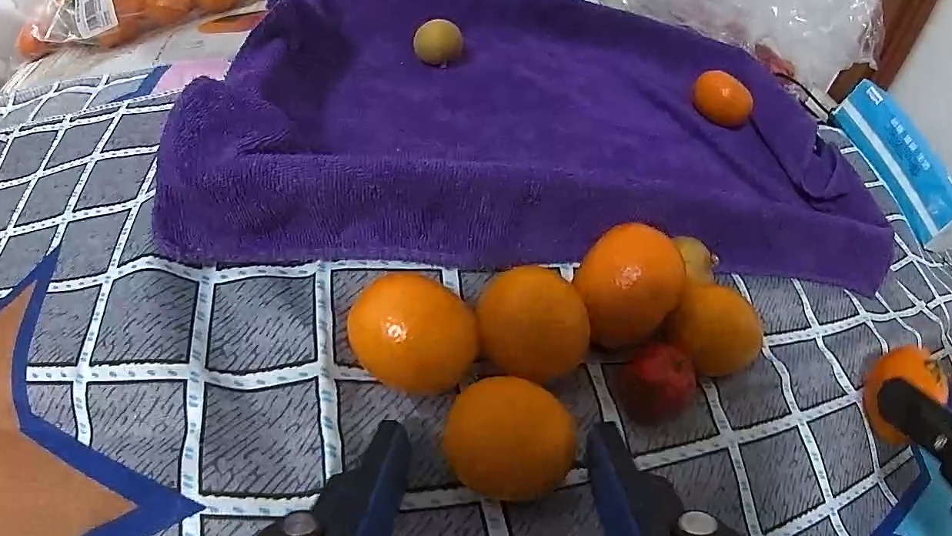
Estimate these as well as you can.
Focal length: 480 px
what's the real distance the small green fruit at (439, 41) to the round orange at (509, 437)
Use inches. 8.3 in.
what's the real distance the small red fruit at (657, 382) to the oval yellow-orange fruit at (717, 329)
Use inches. 1.2 in.
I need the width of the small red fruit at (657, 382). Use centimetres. 2.6 cm.
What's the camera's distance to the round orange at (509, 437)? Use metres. 0.108 m.
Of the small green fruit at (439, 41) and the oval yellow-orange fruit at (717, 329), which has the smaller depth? The oval yellow-orange fruit.
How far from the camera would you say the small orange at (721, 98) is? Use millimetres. 255 mm.
